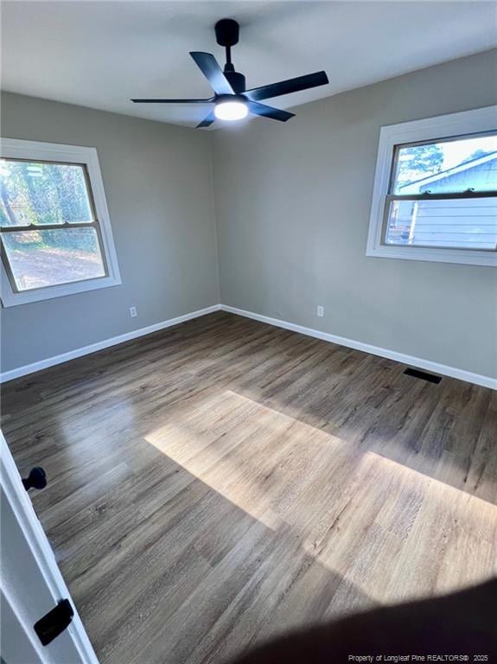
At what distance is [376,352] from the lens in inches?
129

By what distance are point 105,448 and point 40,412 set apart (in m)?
0.85

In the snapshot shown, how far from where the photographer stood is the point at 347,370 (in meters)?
3.01

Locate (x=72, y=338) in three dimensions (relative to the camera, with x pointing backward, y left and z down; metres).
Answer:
(-3.38, 1.98, 0.07)

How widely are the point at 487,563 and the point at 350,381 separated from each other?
1559mm

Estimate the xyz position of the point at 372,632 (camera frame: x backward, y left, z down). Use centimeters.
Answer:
(-117, -48, 116)

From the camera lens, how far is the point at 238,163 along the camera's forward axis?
3873mm

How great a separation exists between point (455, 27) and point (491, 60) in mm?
522

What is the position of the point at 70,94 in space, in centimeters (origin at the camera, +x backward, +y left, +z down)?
(-266, 157, -210)

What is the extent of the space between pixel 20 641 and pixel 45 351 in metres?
3.29

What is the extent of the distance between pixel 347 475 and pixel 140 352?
2.60m

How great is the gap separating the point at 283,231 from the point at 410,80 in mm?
1725

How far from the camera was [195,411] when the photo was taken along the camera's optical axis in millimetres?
2482

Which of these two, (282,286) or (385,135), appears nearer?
(385,135)

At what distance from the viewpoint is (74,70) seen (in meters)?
2.21

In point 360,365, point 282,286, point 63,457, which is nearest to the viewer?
point 63,457

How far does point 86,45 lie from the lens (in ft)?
6.24

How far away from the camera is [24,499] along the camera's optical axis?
0.58 meters

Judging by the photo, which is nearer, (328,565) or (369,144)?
(328,565)

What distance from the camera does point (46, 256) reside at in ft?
9.96

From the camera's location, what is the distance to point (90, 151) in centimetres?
308

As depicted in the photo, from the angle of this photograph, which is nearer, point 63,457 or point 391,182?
point 63,457

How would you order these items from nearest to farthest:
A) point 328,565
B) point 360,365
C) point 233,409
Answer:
1. point 328,565
2. point 233,409
3. point 360,365
